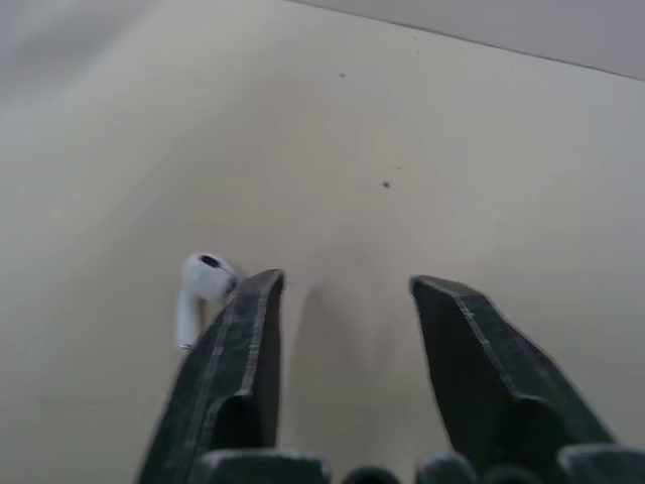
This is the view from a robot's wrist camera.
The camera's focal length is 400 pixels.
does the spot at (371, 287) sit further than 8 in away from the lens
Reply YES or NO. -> NO.
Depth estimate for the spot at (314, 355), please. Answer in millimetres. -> 102 mm.
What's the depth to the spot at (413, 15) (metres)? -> 0.173 m.
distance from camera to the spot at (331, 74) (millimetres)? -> 158 mm.
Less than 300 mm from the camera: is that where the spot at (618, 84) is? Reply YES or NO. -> YES.
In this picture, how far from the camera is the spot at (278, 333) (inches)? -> 3.1 in.
